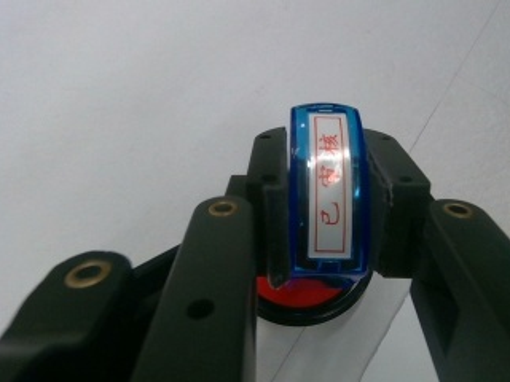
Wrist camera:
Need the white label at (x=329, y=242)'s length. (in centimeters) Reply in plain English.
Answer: About 4.3 cm.
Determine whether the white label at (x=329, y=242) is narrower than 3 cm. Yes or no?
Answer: Yes.
